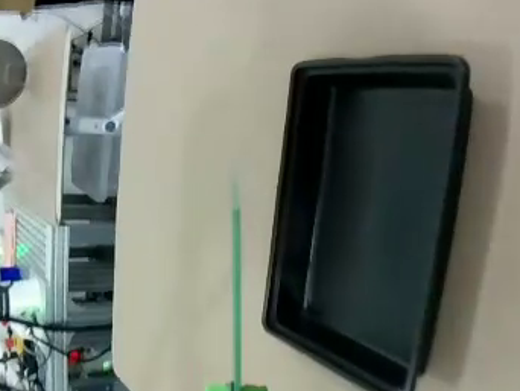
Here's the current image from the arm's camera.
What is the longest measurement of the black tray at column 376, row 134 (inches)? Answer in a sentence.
The true length of the black tray at column 376, row 134, not its pixel size, is 7.5 in.

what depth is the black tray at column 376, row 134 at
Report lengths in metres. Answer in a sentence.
In camera coordinates, the black tray at column 376, row 134 has a depth of 0.331 m.

